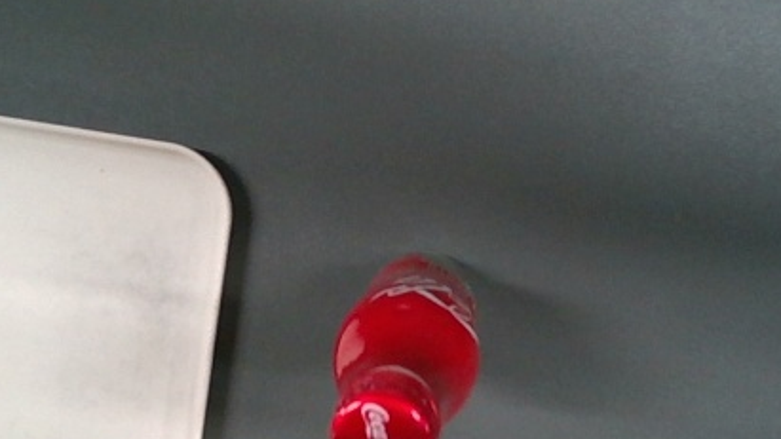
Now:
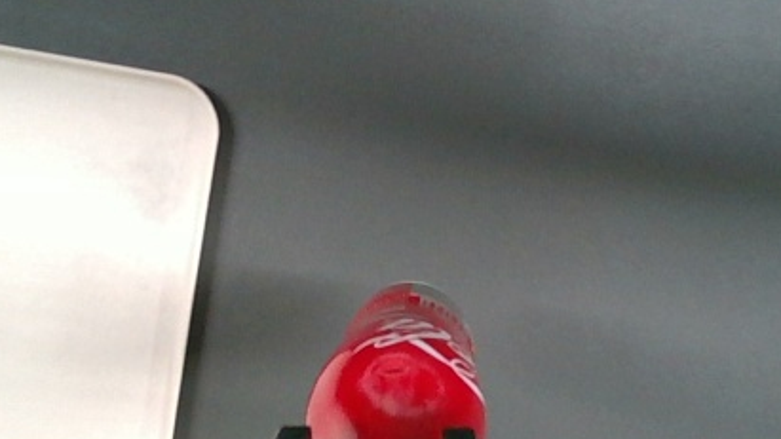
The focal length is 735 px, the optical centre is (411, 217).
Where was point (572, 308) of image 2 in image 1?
[693, 435]
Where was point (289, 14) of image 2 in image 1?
[320, 60]
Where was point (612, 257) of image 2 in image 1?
[746, 369]
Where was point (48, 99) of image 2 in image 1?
[22, 175]
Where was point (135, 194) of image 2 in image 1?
[131, 292]
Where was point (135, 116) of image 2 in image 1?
[129, 195]
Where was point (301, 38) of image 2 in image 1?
[335, 91]
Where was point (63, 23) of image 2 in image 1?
[39, 79]
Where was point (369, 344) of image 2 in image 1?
moved
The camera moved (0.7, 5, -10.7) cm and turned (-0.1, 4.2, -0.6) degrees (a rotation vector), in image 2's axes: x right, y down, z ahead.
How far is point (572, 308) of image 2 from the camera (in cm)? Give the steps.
Match in image 1: (693, 435)
Lens distortion: small
With the camera's turn undone = (693, 435) rotated by (0.1, -4.2, 0.6) degrees = (630, 431)
Shift in y = 431 - 308 = 123 px
Pixels from centre = 431 - 217 = 214 px
Depth = (focal length * move down - pixels from centre * move ahead) / shift = (735 * 5 - 214 * (-10.7)) / 123 = (3675 - (-2289.8)) / 123 = 5964.8 / 123 = 48.5 cm
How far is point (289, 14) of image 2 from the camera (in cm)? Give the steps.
Match in image 1: (320, 60)
Lens distortion: small
With the camera's turn undone = (320, 60) rotated by (0.1, -4.2, 0.6) degrees = (266, 56)
Shift in y = 56 - 14 = 42 px
Pixels from centre = 56 - 217 = -161 px
Depth = (focal length * move down - pixels from centre * move ahead) / shift = (735 * 5 - (-161) * (-10.7)) / 42 = (3675 - 1722.7) / 42 = 1952.3 / 42 = 46.5 cm
